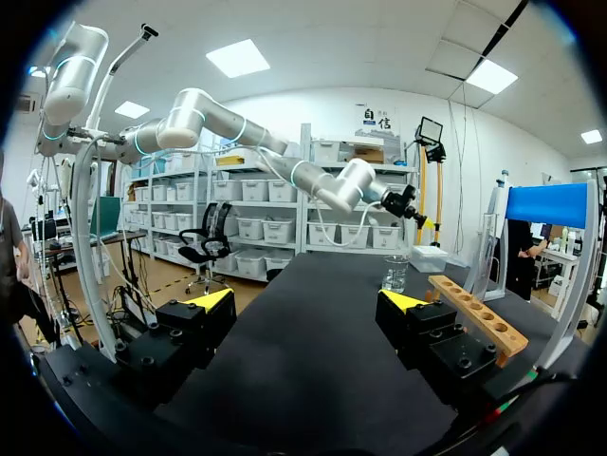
Of the point at (381, 280) and the point at (266, 156), the one farther from the camera is the point at (266, 156).
The image puts the point at (259, 346) at a depth of 25 centimetres.
The distance from the camera to the point at (372, 112) is 226 centimetres.
Taking the point at (339, 389) as the reference, the point at (191, 279) is farther away by 194 centimetres.
Along the camera's viewing axis, the point at (215, 225) is 194 centimetres out.
